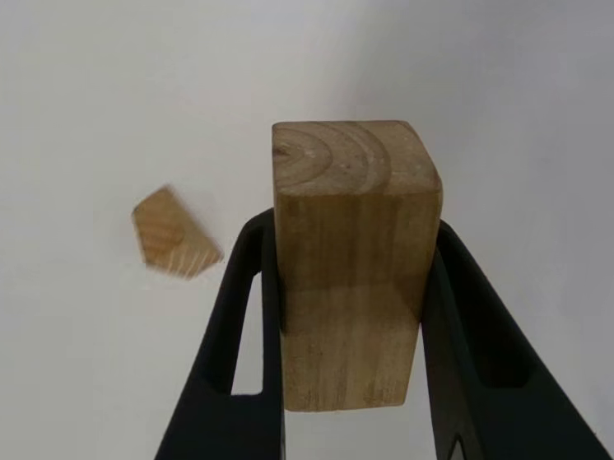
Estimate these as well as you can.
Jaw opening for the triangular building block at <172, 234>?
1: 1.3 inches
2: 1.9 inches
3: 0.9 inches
1
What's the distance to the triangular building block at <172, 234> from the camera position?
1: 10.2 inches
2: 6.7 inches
1
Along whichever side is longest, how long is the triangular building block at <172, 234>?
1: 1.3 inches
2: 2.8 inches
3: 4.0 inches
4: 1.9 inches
4
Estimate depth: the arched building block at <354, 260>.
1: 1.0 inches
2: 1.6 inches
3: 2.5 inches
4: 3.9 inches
4
